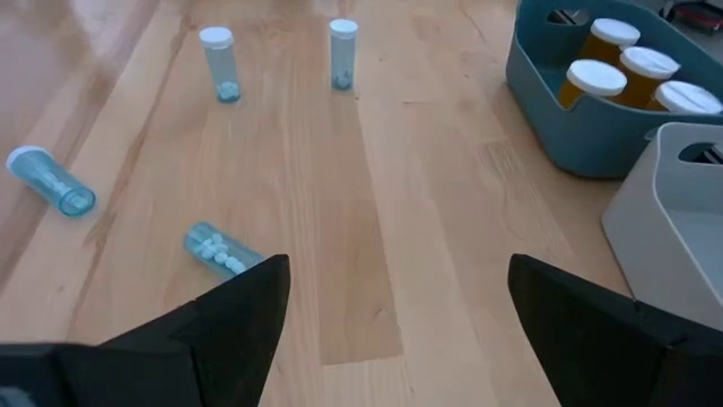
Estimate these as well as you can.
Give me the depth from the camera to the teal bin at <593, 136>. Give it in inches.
Approximately 11.0 inches.
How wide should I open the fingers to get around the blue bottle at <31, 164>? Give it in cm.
I'd say 2.2 centimetres.
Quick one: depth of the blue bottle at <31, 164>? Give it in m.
It's roughly 0.252 metres from the lens.
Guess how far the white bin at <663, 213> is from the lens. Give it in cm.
Around 22.1 centimetres.
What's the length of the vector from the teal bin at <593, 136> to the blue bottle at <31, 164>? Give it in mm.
Just about 410 millimetres.
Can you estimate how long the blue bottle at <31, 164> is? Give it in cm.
I'd put the blue bottle at <31, 164> at 6.7 centimetres.
